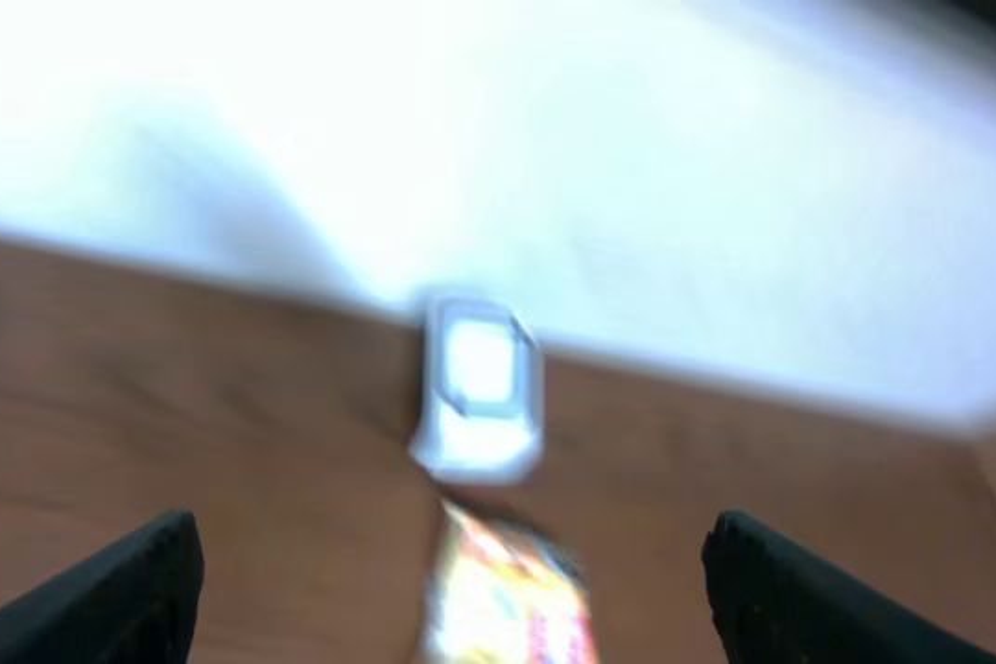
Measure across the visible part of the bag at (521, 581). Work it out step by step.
Real size ≈ 11.1 cm
Edges: (432, 581), (578, 581)
Size in the image = 578 - 432 = 146 px
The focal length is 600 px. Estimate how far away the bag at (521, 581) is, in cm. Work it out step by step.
Distance = focal length · real size / size in the image = 600 · 11.1 / 146 = 45.6 cm
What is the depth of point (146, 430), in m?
0.440
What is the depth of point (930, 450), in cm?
80.5
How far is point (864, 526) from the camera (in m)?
0.678
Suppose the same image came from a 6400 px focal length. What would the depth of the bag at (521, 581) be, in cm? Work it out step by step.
Distance = focal length · real size / size in the image = 6400 · 11.1 / 146 = 486.6 cm
